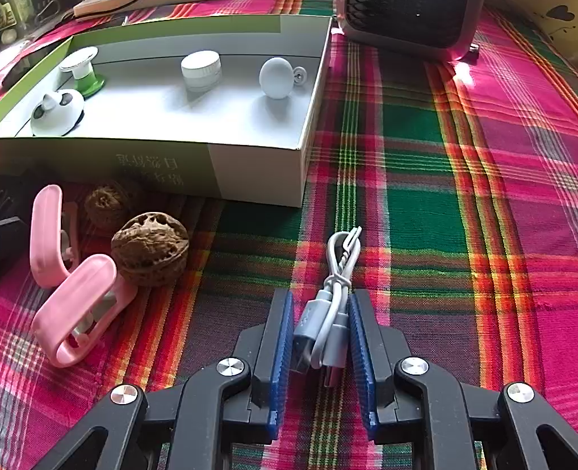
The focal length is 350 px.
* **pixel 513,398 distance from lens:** 60 mm
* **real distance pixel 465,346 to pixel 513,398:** 61 mm
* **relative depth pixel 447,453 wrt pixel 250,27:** -173 mm
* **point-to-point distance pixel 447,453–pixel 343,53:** 270 mm
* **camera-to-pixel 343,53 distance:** 249 mm
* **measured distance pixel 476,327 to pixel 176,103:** 214 mm
